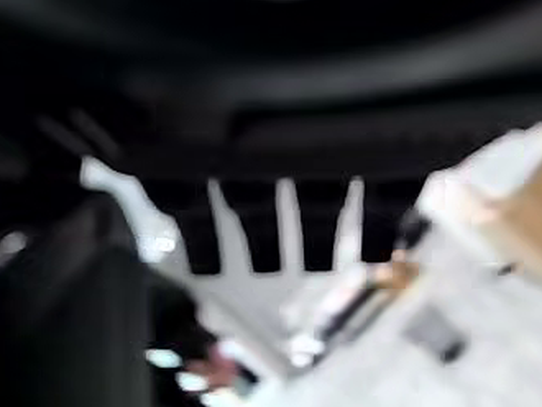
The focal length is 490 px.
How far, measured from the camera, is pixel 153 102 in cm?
7.1

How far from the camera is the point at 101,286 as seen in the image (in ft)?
0.42

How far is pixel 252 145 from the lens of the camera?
0.259 feet

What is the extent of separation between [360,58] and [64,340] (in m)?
0.11

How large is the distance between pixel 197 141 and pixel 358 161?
0.03 meters

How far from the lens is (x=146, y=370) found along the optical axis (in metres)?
0.17

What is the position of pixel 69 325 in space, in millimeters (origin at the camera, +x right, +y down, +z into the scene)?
(-54, 33, 135)

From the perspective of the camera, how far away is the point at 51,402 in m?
0.14

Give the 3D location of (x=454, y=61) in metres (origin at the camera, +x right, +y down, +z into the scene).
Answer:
(0.023, -0.018, 0.064)

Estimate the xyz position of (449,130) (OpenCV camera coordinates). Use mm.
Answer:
(26, -10, 72)

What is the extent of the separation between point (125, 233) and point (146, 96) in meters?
0.07

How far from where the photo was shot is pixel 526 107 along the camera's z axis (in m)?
0.07

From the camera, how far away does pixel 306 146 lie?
0.258 ft

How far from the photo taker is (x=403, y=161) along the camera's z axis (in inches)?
3.21

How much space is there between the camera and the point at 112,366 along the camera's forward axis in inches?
5.91
